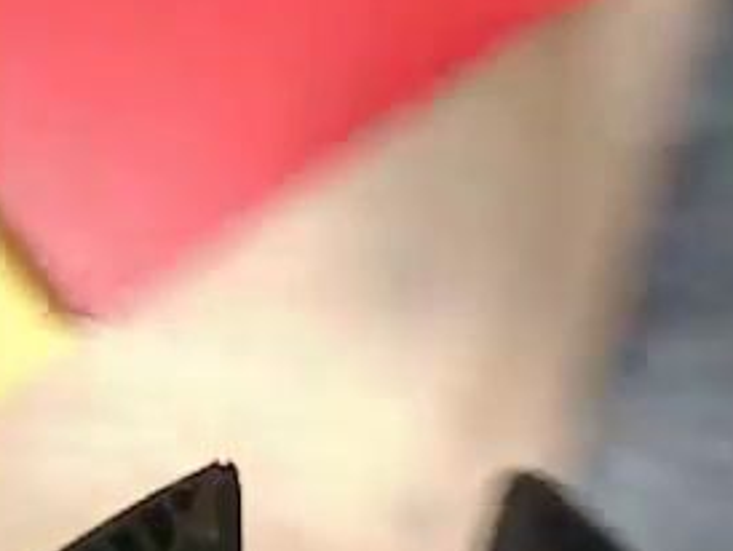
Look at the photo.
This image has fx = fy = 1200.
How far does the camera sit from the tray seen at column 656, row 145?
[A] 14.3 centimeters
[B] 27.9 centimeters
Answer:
A
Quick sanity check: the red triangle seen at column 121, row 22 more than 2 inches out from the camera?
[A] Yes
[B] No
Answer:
A
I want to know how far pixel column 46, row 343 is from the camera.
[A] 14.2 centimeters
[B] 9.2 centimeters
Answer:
A
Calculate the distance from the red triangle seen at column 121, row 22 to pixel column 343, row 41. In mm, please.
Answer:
24 millimeters
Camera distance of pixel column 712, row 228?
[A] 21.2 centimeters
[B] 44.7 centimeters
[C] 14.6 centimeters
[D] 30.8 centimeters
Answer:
C
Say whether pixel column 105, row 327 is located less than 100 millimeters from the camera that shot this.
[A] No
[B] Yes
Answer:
A
